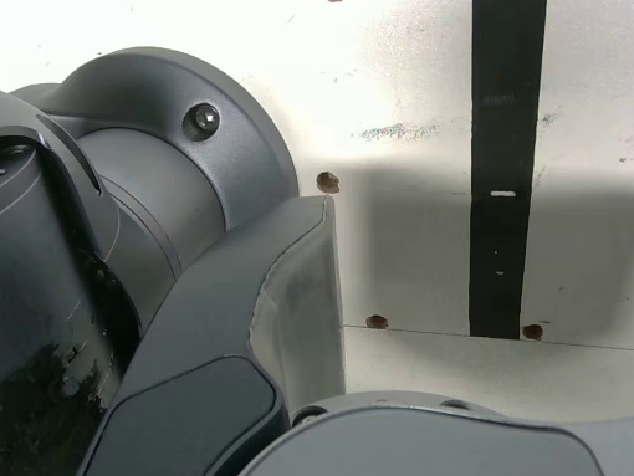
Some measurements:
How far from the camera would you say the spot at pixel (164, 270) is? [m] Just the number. 0.148
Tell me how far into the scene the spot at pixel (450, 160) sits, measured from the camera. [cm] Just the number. 16.6
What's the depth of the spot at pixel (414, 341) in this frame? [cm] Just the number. 21.6
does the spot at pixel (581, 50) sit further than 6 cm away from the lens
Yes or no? yes
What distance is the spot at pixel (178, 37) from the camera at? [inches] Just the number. 6.6
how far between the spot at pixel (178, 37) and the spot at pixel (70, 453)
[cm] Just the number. 13.2
